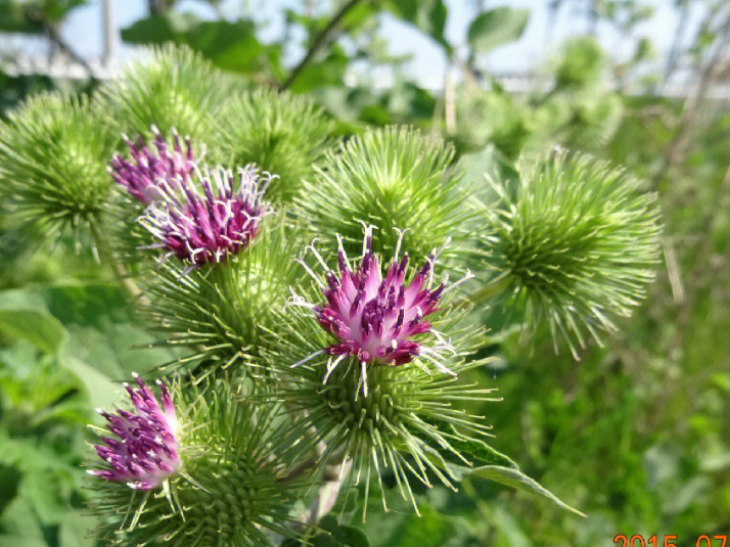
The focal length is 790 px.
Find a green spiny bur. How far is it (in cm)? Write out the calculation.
Position in the image: (573, 244)
Edge pixels: (561, 151), (584, 344)
Size in pixels = √((584 - 561)² + (344 - 151)²) = 194 px
Actual size ≈ 3.5 cm
Distance = focal length × actual size / size in pixels = 790 × 3.5 / 194 = 14.3 cm
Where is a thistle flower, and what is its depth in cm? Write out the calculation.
Position in the image: (379, 373)
Edge pixels: (315, 252), (427, 484)
Size in pixels = √((427 - 315)² + (484 - 252)²) = 258 px
Actual size ≈ 3.9 cm
Distance = focal length × actual size / size in pixels = 790 × 3.9 / 258 = 11.9 cm
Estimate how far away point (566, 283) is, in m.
0.141
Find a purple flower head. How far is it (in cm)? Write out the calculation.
Position in the image: (377, 311)
Edge pixels: (293, 298), (450, 346)
Size in pixels = √((450 - 293)² + (346 - 298)²) = 164 px
Actual size ≈ 2.4 cm
Distance = focal length × actual size / size in pixels = 790 × 2.4 / 164 = 11.6 cm
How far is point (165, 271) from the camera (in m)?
0.137
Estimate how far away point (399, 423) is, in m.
0.119
